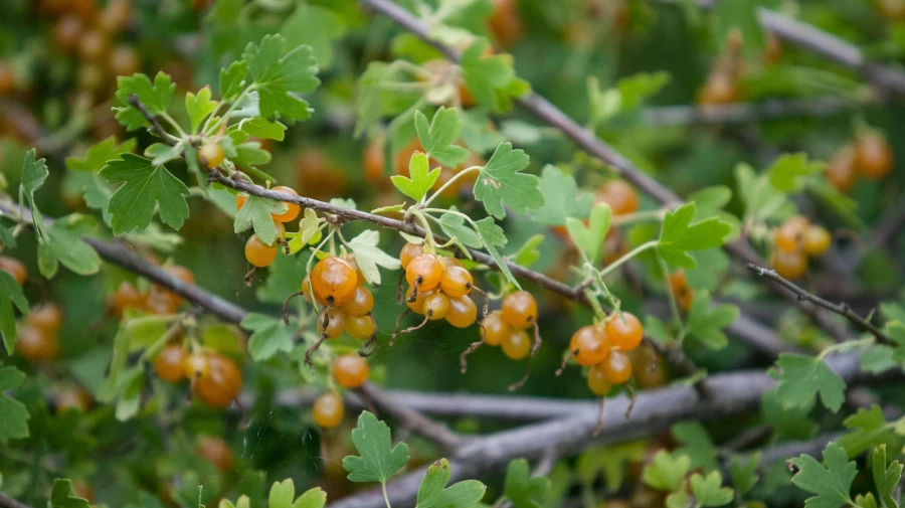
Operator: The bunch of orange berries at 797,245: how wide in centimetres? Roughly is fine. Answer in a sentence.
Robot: A gripper closing on the bunch of orange berries at 797,245 needs an opening of about 2 centimetres.
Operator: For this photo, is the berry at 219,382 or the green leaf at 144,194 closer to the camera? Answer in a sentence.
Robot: Of the berry at 219,382 and the green leaf at 144,194, nearest the camera position is the green leaf.
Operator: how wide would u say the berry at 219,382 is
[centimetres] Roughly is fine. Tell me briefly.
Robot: The width of the berry at 219,382 is 1 centimetre.
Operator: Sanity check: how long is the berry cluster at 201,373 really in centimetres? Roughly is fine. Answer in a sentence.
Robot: The actual length of the berry cluster at 201,373 is close to 2 centimetres.
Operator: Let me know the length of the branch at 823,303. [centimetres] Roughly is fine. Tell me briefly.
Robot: End to end, the branch at 823,303 spans about 4 centimetres.
